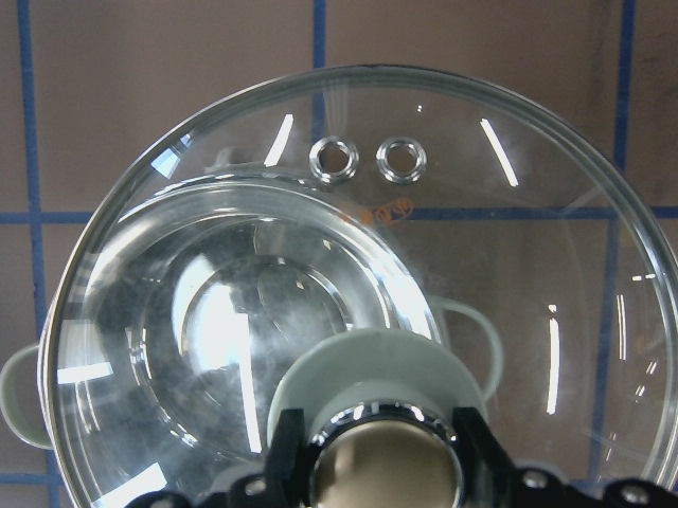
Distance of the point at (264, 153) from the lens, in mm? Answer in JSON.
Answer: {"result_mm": 204}
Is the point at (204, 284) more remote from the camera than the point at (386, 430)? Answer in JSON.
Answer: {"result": true}
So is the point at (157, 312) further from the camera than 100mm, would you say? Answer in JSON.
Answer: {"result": true}
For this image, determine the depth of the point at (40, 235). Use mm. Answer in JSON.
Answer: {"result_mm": 413}
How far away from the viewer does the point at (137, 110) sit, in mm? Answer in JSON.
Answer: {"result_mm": 398}
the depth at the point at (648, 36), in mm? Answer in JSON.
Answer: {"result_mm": 380}
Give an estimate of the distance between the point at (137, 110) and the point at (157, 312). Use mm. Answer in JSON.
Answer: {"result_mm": 247}
